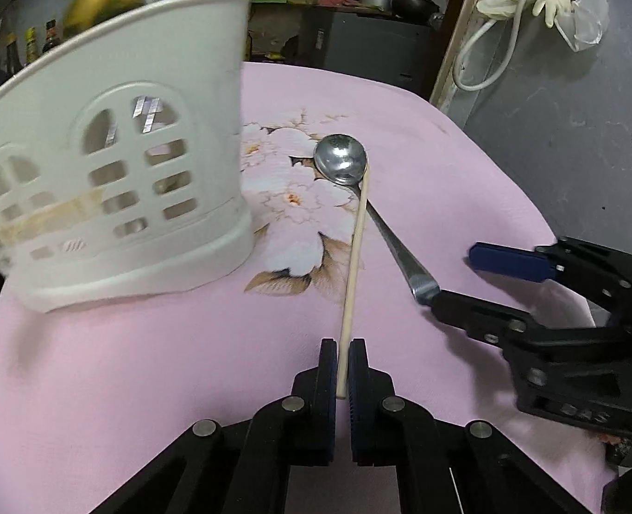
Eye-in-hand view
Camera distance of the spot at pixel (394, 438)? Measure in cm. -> The spot at pixel (394, 438) sits 6.5 centimeters from the camera.
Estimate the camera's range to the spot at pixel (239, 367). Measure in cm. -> In this image, the depth of the spot at pixel (239, 367) is roughly 11.4 centimeters.
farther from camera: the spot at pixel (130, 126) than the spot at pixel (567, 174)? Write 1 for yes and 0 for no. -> 0
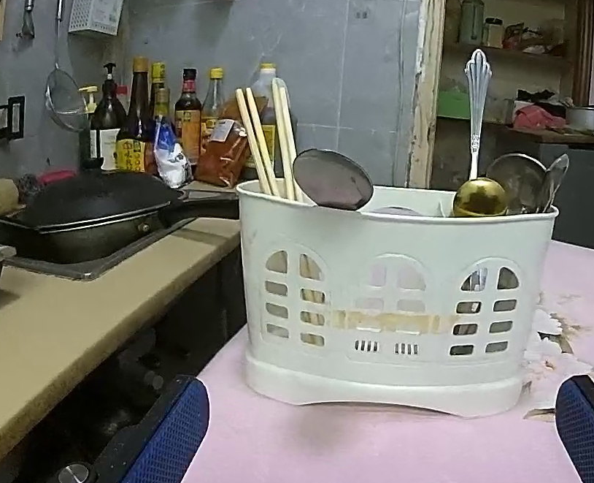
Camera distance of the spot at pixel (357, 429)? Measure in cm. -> The spot at pixel (357, 429) sits 23.7 centimeters from the camera.
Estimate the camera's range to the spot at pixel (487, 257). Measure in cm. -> In this image, the depth of the spot at pixel (487, 257) is roughly 21.8 centimeters.
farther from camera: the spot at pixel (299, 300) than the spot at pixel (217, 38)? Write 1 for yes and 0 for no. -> 0
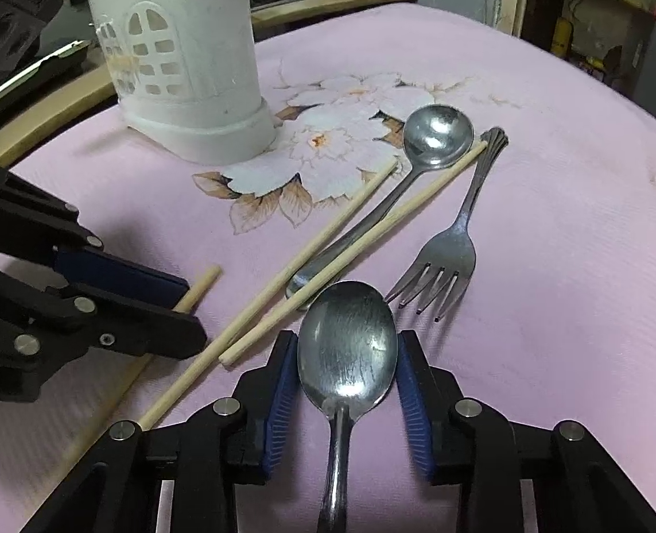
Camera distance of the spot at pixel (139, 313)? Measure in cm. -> The spot at pixel (139, 313) sits 10.5 centimeters from the camera.
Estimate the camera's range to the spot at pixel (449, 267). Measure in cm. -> In this image, the depth of the spot at pixel (449, 267) is roughly 14.0 centimeters.
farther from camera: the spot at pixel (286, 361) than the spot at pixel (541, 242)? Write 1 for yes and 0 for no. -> 0
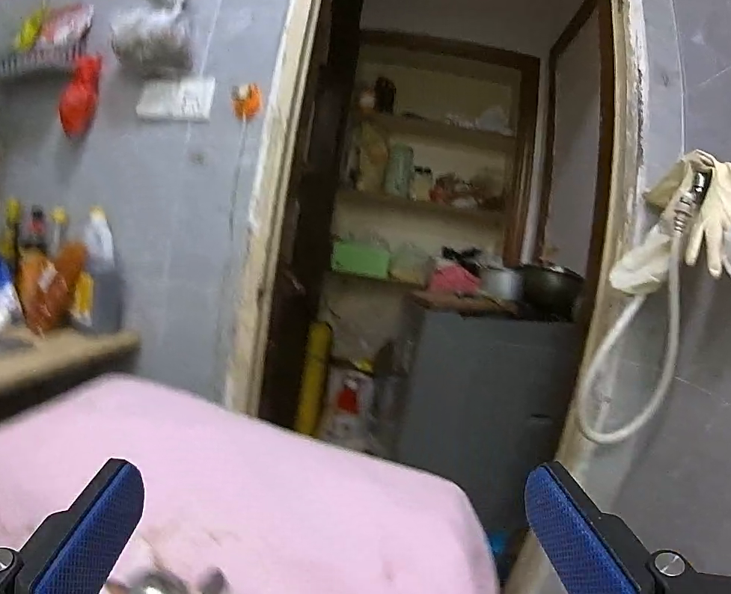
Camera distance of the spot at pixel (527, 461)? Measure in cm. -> The spot at pixel (527, 461) sits 124.1 centimeters from the camera.
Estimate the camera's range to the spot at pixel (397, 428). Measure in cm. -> In this image, the depth of the spot at pixel (397, 428) is roughly 130.6 centimeters.
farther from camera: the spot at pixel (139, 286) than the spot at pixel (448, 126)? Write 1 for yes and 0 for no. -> 0
